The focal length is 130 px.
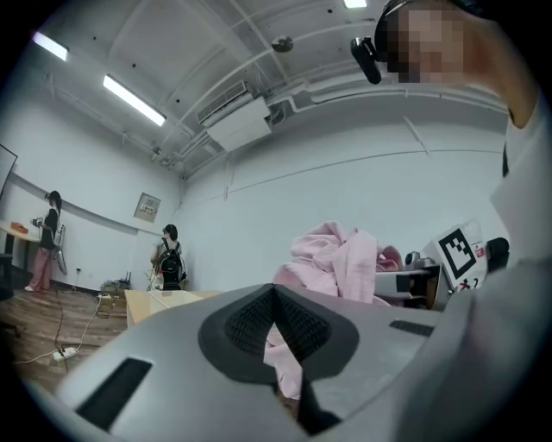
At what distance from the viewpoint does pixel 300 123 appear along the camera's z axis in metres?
1.826

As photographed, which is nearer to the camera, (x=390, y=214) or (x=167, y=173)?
(x=390, y=214)

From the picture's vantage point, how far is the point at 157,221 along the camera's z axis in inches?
93.76

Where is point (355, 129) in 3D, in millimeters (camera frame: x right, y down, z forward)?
(1062, -1211, 1352)

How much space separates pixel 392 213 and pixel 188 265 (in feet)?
9.501

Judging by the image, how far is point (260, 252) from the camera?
1415mm

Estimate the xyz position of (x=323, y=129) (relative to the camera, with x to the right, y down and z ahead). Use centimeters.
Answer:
(68.0, -129.8, 158.3)

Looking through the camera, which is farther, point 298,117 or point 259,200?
point 298,117

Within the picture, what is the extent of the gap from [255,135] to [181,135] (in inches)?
66.25

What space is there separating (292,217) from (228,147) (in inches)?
64.95

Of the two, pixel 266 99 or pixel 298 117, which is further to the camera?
pixel 298 117

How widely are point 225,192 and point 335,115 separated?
2139mm

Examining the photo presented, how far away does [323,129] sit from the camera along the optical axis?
1.580 m

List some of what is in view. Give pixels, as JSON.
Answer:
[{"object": "cloth", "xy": [341, 258]}]

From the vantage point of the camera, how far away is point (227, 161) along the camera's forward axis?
2.172 m

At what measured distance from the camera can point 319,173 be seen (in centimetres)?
139.7

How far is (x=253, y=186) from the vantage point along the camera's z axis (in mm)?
1792

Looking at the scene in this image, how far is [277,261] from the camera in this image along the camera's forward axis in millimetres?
1296
